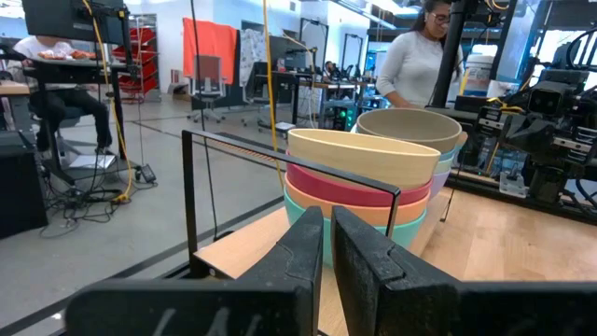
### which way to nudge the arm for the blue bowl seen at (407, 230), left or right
right

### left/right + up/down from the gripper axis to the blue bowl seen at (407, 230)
8.9 cm right / 9.3 cm down

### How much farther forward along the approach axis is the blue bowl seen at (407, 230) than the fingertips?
15.1 cm

